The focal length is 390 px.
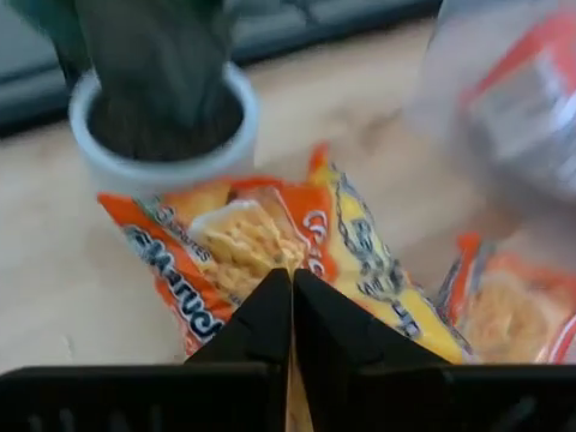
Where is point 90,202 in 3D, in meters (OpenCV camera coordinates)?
(-0.141, -0.010, 0.265)

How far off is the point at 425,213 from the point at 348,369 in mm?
225

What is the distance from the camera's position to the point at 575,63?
20.8cm

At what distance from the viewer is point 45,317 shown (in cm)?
21.8

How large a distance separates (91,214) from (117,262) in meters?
0.045

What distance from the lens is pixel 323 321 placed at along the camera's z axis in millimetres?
75

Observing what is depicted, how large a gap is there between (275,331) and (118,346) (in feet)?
0.600

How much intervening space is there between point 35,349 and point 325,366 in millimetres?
207

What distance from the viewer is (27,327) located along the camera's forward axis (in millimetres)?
213

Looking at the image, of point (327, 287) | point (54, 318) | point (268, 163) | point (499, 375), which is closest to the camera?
point (499, 375)

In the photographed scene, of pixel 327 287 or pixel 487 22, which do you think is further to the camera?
pixel 487 22

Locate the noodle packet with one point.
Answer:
(263,240)

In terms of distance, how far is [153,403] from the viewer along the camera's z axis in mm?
34

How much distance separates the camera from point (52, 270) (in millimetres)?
235

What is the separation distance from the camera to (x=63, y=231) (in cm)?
25.1

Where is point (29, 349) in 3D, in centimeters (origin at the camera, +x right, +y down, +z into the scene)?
(-14.7, 7.6, 20.7)

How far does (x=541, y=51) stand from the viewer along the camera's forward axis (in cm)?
21.3

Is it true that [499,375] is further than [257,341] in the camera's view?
No
